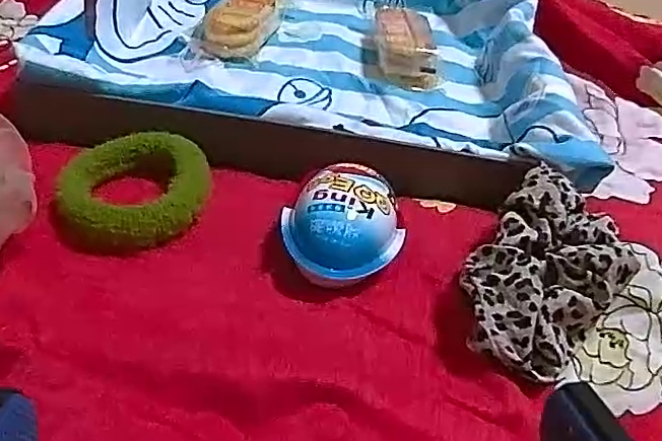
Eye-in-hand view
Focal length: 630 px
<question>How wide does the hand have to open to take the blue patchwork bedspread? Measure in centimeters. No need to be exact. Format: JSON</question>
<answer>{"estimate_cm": null}</answer>
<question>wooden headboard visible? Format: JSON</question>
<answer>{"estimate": false}</answer>
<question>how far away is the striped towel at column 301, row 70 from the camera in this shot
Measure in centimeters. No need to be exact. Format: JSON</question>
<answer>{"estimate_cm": 41}</answer>
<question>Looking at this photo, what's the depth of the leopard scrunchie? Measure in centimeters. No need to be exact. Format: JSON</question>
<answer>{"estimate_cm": 23}</answer>
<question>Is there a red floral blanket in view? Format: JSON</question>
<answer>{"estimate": true}</answer>
